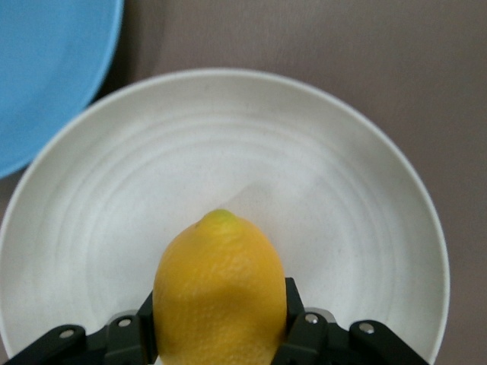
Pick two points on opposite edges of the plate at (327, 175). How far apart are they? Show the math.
True size ≈ 21.3 cm
Edges: (7, 211), (438, 217)
Size in the image = √((438 - 7)² + (217 - 211)²) = 431 px
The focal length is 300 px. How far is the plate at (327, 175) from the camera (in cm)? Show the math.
Depth = focal length × true size / size in the image = 300 × 21.3 / 431 = 14.8 cm
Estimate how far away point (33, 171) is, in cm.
13.3
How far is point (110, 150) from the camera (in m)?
0.145
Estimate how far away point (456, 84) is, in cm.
15.6
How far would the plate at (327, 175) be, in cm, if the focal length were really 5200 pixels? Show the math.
Depth = focal length × true size / size in the image = 5200 × 21.3 / 431 = 257.0 cm
